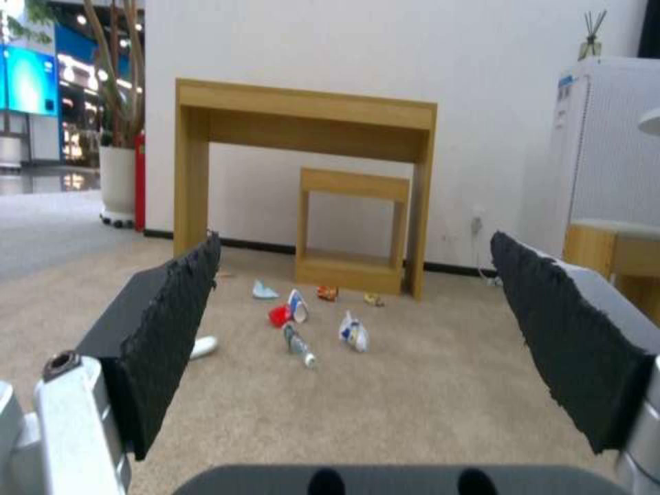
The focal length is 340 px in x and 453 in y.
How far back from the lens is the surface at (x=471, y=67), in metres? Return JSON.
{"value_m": 2.1}

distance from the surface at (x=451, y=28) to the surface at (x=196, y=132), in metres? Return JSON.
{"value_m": 1.6}

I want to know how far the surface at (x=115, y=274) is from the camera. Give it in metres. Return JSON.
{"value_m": 1.6}

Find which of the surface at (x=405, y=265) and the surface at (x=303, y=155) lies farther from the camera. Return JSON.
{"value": "surface at (x=303, y=155)"}

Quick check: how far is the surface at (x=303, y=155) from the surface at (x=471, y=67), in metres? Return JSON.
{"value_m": 1.2}

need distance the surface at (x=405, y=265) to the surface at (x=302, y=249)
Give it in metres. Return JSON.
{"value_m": 0.6}

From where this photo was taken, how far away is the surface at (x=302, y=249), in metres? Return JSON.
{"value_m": 1.9}

